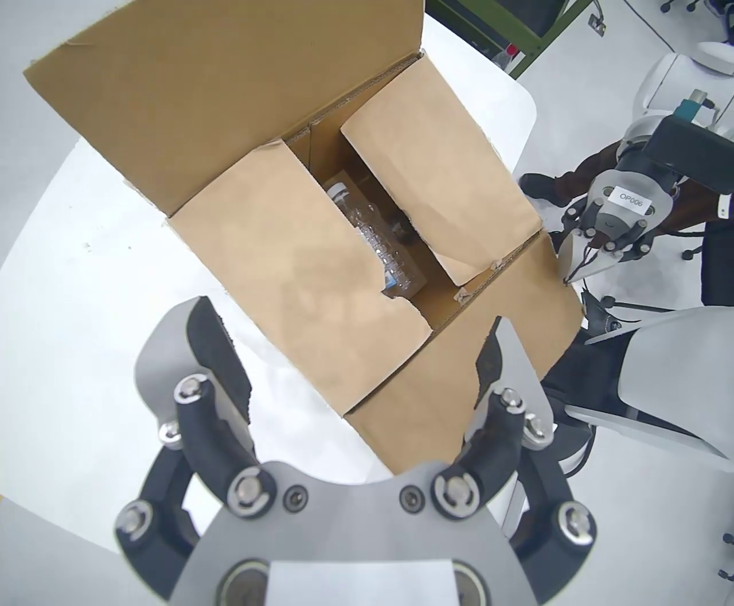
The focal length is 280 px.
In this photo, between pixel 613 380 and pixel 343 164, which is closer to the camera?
pixel 343 164

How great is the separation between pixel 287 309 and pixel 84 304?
1.050ft

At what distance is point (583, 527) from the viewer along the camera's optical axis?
0.06 m

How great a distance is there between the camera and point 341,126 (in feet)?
0.92

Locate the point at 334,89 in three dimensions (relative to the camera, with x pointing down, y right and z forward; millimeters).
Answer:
(-191, -19, 234)

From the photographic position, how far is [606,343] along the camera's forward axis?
2.171 ft

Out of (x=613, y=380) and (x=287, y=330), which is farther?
(x=613, y=380)

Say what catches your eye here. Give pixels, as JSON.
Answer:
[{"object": "clear plastic bottle", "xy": [371, 240]}]

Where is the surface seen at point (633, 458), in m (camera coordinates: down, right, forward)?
(0.773, 1.398, 1.252)

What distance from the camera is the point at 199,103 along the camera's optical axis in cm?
17.3

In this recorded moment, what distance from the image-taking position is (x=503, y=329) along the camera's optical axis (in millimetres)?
109

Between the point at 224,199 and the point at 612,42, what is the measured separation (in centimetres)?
244.0

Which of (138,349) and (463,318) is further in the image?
(138,349)

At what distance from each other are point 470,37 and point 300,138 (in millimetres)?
1279

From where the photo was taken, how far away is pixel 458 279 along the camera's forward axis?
27.8 centimetres

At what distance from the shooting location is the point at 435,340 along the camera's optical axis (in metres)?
0.26

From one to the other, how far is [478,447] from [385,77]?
1.053ft

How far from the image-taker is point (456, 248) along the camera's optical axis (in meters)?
0.28
